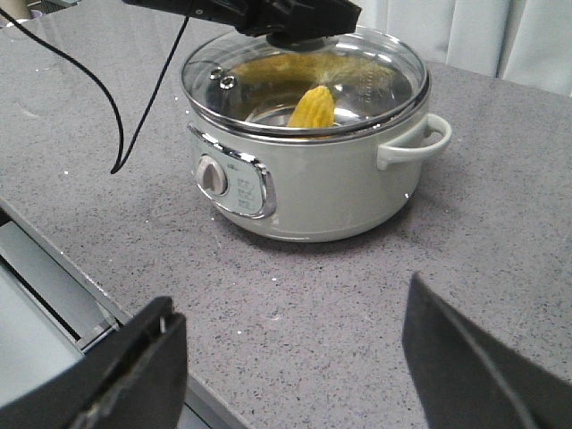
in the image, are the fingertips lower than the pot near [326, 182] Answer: Yes.
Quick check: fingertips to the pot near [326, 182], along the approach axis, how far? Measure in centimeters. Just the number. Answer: 25.8
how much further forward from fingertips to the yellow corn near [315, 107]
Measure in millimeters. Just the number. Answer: 381
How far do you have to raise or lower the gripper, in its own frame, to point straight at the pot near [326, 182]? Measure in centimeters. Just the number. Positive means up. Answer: -4.3
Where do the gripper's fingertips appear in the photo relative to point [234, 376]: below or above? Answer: Above.
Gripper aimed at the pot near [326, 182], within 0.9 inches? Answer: No.
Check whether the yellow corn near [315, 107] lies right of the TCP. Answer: Yes.
